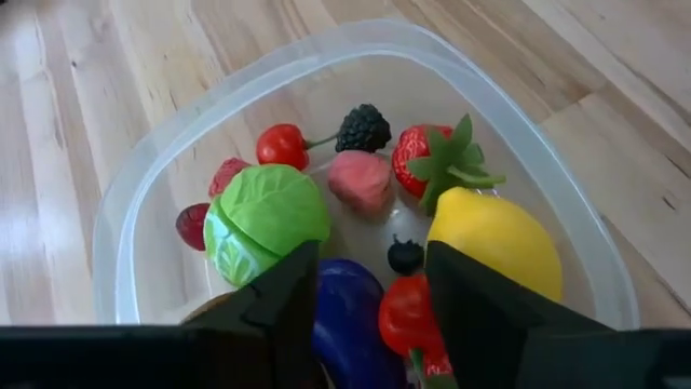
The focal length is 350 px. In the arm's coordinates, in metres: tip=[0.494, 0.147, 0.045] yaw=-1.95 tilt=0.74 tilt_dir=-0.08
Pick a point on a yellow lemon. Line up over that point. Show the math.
Yellow lemon: at (496, 243)
Spot straight below the gripper: (398, 274)
Gap right in the image ≈ 0.035 m
Gap up in the image ≈ 0.004 m
Image right, in the arm's axes = (cos(yaw), sin(yaw)) = (cos(-1.95), sin(-1.95)) = (-0.370, -0.929)
Image up, in the arm's axes = (-sin(yaw), cos(yaw)) = (0.929, -0.370)
Move = gap right × image right + gap up × image up = 0.035 × (-0.370, -0.929) + 0.004 × (0.929, -0.370) = (-0.009, -0.034) m
Target = tip + move = (0.494, 0.147) + (-0.009, -0.034) = (0.485, 0.113) m
Distance to move = √((-0.009)² + (-0.034)²) = 0.035 m
Already lined up (within 0.02 m)? 0.035 ≥ 0.02, so no
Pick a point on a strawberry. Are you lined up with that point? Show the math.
Strawberry: at (424, 160)
Spot straight below the gripper: (398, 274)
Gap right in the image ≈ 0.015 m
Gap up in the image ≈ 0.037 m
Image right, in the arm's axes = (cos(yaw), sin(yaw)) = (cos(-1.95), sin(-1.95)) = (-0.370, -0.929)
Image up, in the arm's axes = (-sin(yaw), cos(yaw)) = (0.929, -0.370)
Move = gap right × image right + gap up × image up = 0.015 × (-0.370, -0.929) + 0.037 × (0.929, -0.370) = (0.029, -0.028) m
Target = tip + move = (0.494, 0.147) + (0.029, -0.028) = (0.523, 0.119) m
Distance to move = √(0.029² + (-0.028)²) = 0.040 m
Lined up (within 0.02 m)? 0.040 ≥ 0.02, so no
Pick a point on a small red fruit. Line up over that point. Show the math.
Small red fruit: at (407, 313)
Spot straight below the gripper: (398, 274)
Gap right in the image ≈ 0.007 m
Gap up in the image ≈ -0.017 m
Image right, in the arm's axes = (cos(yaw), sin(yaw)) = (cos(-1.95), sin(-1.95)) = (-0.370, -0.929)
Image up, in the arm's axes = (-sin(yaw), cos(yaw)) = (0.929, -0.370)
Move = gap right × image right + gap up × image up = 0.007 × (-0.370, -0.929) + (-0.017) × (0.929, -0.370) = (-0.018, 0.000) m
Target = tip + move = (0.494, 0.147) + (-0.018, 0.000) = (0.476, 0.147) m
Distance to move = √((-0.018)² + 0.000²) = 0.018 m
Already lined up (within 0.02 m)? 0.018 < 0.02, so yes
